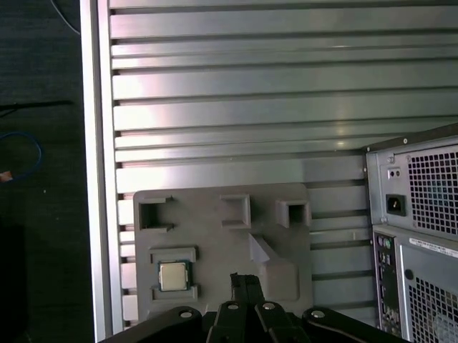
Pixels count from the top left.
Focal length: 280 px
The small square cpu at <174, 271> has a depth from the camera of 34 cm.
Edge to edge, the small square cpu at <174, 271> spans 4 cm.
